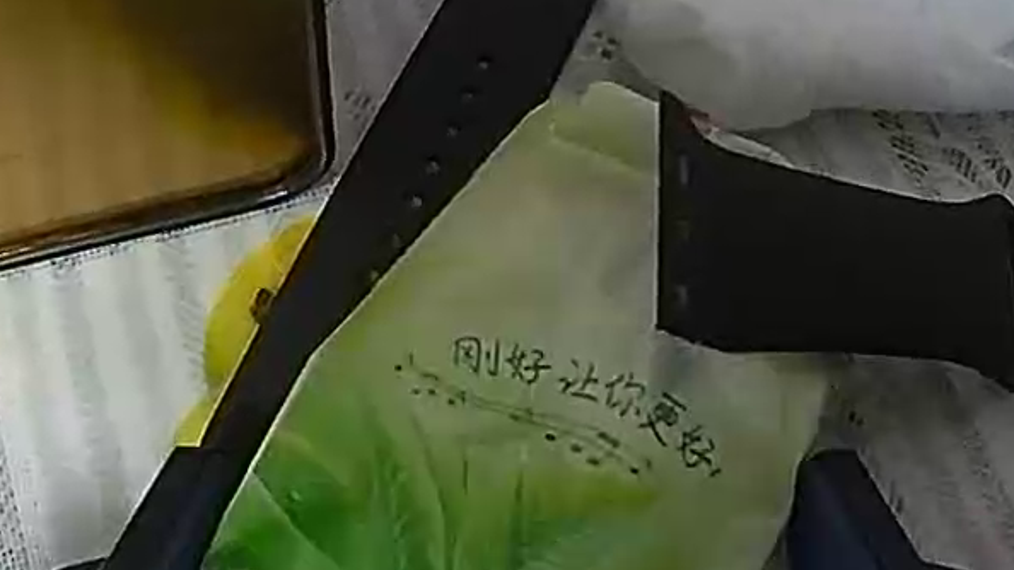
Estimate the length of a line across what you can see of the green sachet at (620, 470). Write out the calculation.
Real size ≈ 5.1 cm
Edge pixels: (351, 318), (766, 553)
Size in the image = √((766 - 351)² + (553 - 318)²) = 477 px
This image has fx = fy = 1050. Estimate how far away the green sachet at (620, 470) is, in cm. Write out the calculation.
Distance = focal length × real size / size in the image = 1050 × 5.1 / 477 = 11.2 cm
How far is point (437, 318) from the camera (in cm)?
11.2
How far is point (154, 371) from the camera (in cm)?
13.2
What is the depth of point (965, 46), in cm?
16.1
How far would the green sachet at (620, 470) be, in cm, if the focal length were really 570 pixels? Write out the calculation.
Distance = focal length × real size / size in the image = 570 × 5.1 / 477 = 6.1 cm
